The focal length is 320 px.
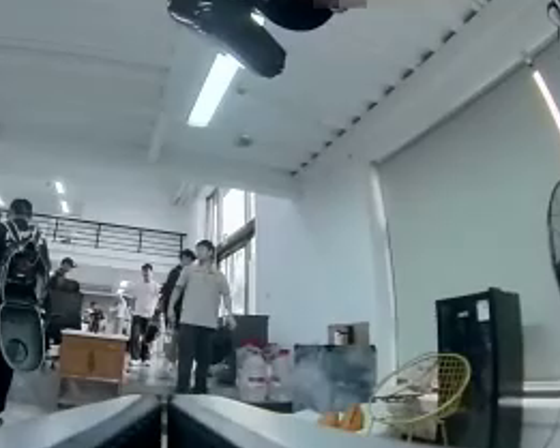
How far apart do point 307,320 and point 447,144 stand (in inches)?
90.06

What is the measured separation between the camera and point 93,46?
2.01 metres

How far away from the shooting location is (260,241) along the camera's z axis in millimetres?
4926

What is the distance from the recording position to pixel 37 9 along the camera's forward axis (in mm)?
1567

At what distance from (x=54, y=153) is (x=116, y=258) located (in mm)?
2601

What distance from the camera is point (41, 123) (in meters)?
2.67

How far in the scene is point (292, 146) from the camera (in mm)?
3726

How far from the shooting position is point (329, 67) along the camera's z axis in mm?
2658

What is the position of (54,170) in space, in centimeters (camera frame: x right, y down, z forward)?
(-257.7, -67.5, 310.4)

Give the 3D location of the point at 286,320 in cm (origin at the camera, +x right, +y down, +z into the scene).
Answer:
(11.6, 121.8, 412.0)

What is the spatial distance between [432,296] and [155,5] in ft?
10.28

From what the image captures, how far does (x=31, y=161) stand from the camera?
2.88m

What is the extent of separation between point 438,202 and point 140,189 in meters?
4.75

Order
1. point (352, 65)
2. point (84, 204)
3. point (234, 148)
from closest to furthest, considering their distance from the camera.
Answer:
point (352, 65) → point (234, 148) → point (84, 204)

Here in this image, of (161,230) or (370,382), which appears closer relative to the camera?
(370,382)

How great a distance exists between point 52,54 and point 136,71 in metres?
0.72

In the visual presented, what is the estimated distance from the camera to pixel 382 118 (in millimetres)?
3070

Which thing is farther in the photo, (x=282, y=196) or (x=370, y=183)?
(x=282, y=196)

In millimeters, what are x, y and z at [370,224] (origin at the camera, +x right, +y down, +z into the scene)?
(868, -1, 3255)

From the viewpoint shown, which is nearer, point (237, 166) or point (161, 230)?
point (237, 166)

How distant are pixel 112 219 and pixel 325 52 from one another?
4490 millimetres

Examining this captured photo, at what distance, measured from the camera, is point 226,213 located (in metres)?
5.92

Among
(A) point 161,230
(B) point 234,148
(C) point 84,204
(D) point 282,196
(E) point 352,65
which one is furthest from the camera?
(A) point 161,230
